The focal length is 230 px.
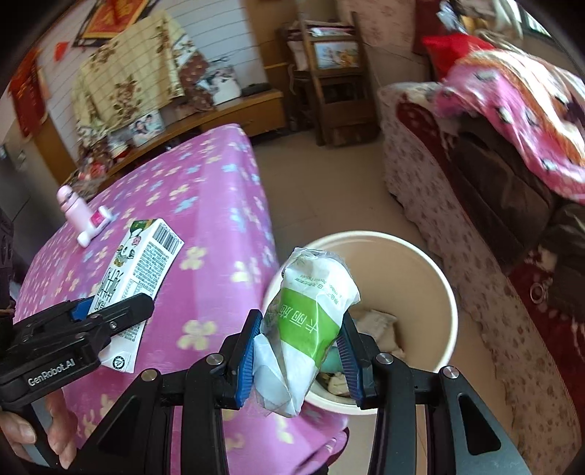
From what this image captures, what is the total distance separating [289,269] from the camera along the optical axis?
0.396 feet

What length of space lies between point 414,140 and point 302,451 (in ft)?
2.408

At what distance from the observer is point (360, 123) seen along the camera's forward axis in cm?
115.1

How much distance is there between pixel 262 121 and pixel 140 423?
1.538m

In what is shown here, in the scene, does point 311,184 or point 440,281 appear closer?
point 440,281

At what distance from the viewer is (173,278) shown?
0.255 metres

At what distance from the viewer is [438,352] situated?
23.1cm

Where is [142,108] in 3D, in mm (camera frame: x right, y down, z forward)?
(-1070, -1061, 1038)

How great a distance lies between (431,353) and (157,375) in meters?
0.323

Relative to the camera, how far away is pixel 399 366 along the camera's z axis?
6.8cm

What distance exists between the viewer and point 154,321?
220 mm

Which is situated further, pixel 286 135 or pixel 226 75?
pixel 286 135

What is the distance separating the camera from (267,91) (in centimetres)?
119.9

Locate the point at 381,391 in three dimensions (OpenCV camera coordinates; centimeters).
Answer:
(2.9, 4.4, 6.2)

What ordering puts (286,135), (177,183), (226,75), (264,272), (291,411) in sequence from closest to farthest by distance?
(291,411)
(264,272)
(177,183)
(226,75)
(286,135)

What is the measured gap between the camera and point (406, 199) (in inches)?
29.92

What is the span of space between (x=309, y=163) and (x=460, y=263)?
967 mm
